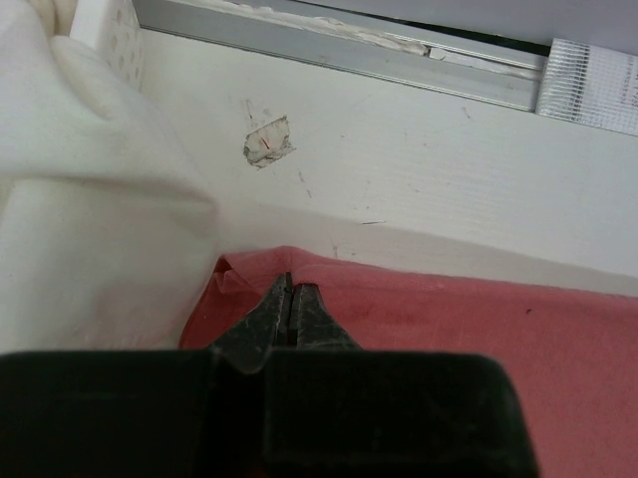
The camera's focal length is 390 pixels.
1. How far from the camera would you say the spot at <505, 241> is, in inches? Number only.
8.3
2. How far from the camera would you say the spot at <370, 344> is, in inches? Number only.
7.4
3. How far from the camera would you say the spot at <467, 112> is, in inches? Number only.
8.7
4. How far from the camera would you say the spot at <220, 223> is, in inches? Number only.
8.1
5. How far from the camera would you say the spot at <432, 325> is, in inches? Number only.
7.5
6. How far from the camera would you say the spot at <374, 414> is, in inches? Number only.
1.2
